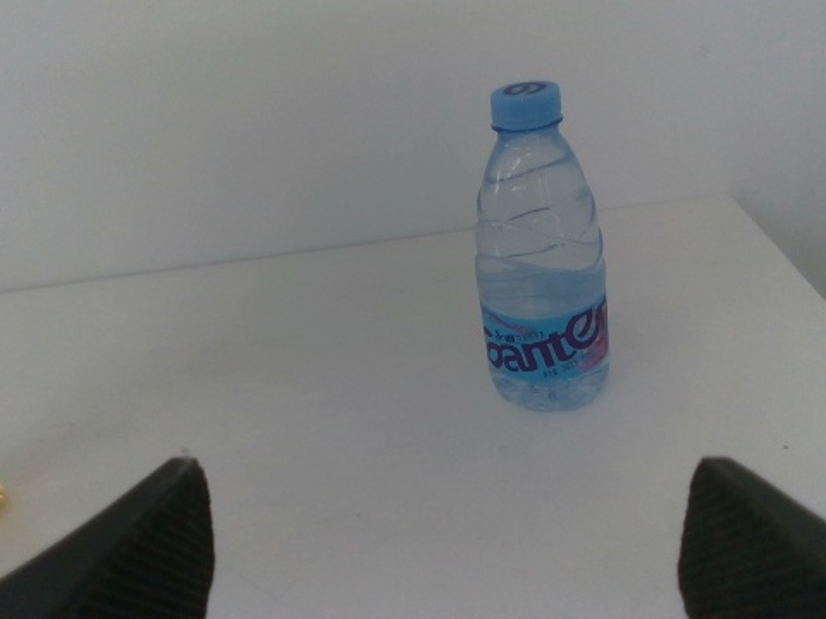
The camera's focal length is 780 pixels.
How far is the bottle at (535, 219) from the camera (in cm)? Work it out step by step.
Actual size ≈ 16.4 cm
Opposite edges: (524, 84), (552, 409)
Size in pixels = √((552 − 524)² + (409 − 84)²) = 326 px
Distance = focal length × actual size ÷ size in pixels = 780 × 16.4 ÷ 326 = 39.2 cm
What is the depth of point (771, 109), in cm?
57.8
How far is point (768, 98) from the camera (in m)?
0.574
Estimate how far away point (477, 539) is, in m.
0.342
